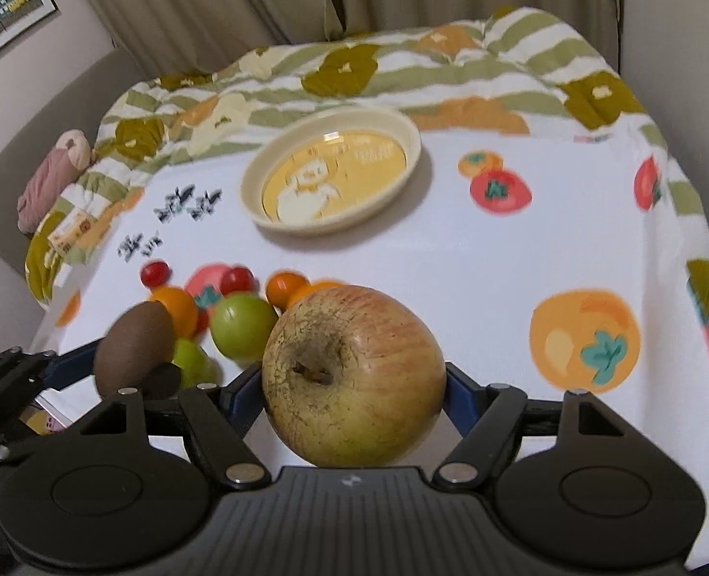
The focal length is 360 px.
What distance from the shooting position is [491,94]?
2.177ft

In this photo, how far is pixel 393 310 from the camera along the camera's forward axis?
4.42 inches

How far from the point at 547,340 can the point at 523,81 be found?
2.232 feet

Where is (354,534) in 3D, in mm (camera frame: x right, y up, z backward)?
(0, -35, -43)

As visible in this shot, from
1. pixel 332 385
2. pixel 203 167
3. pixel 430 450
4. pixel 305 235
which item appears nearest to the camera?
pixel 332 385

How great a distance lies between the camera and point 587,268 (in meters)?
0.244

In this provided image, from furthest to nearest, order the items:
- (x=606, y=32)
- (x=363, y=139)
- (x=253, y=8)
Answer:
1. (x=253, y=8)
2. (x=606, y=32)
3. (x=363, y=139)

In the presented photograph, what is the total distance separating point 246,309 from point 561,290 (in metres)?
0.235

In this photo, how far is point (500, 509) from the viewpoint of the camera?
4.6 cm

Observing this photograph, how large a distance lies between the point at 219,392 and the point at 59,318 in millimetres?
455

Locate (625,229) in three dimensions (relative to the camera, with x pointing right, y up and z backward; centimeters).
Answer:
(23.6, 5.0, -24.7)

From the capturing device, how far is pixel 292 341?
0.115 m

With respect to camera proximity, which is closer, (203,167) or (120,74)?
(203,167)

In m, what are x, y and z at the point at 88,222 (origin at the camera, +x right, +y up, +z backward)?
(-0.797, 0.193, -0.862)

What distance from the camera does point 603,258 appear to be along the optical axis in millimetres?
243

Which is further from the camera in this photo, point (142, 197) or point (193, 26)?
point (193, 26)

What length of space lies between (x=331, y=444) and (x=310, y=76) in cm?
110.3

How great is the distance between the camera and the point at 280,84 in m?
0.982

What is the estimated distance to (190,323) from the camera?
0.297 meters

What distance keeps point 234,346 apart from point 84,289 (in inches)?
13.37

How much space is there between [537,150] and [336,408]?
352 millimetres

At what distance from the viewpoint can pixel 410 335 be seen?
108 millimetres

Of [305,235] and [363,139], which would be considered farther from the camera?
[363,139]
